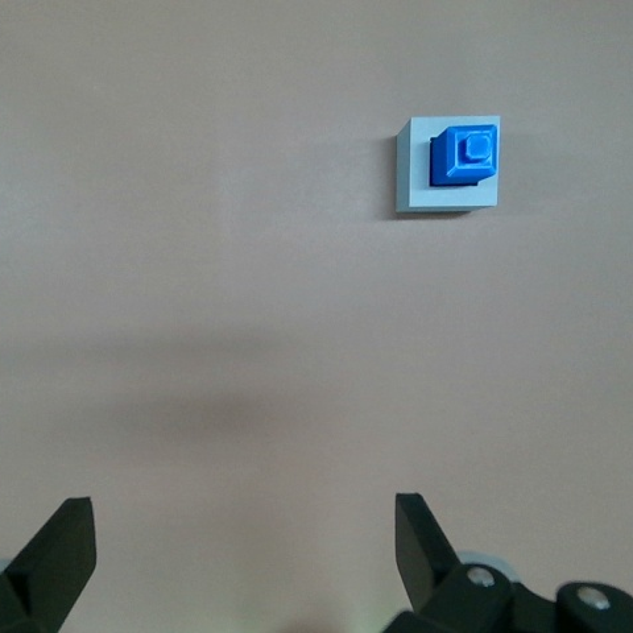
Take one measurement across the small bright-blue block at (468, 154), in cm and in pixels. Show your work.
Physical size ≈ 6.2 cm
Edge pixels: (431, 154), (496, 154)
Apparent size = 496 − 431 = 65 px
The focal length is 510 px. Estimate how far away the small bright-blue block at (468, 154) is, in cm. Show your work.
Distance = focal length × physical size / apparent size = 510 × 6.2 / 65 = 48.6 cm
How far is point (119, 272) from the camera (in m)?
0.631
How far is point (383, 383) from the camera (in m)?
0.632
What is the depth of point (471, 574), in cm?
9.6
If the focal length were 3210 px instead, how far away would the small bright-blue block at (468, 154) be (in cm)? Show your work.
Distance = focal length × physical size / apparent size = 3210 × 6.2 / 65 = 306.2 cm
